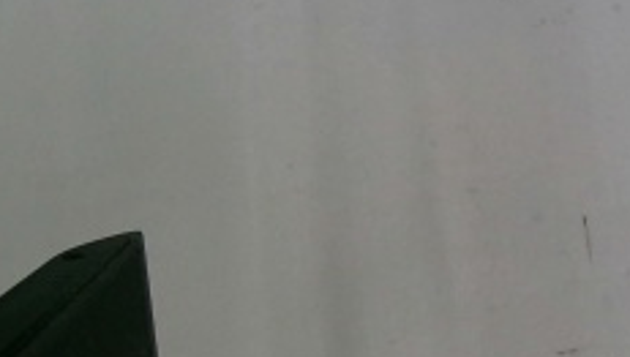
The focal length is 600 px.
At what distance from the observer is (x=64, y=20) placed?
21.3 cm

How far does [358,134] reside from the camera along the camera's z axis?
0.203m

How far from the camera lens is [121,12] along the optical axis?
0.699 feet

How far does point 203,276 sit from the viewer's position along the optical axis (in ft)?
0.644

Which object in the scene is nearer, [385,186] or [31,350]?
[31,350]

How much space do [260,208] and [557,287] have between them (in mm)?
103

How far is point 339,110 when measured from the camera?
0.205 metres

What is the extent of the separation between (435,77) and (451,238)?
0.056m

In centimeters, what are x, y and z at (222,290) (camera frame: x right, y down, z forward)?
(-3.0, 3.7, 19.5)

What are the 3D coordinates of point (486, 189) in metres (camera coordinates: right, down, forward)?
(0.059, 0.004, 0.198)

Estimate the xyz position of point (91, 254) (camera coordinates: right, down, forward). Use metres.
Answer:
(-0.032, 0.011, 0.089)

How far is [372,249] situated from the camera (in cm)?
19.6

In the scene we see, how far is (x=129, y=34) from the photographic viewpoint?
0.212 metres

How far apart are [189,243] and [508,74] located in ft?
0.405

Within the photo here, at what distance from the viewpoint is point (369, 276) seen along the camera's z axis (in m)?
0.194

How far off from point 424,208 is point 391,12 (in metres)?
0.070

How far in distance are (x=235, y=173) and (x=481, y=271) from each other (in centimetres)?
8.8

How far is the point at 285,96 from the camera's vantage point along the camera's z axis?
8.12 inches

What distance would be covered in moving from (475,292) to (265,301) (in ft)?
0.228

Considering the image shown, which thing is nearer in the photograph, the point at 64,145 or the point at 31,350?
the point at 31,350
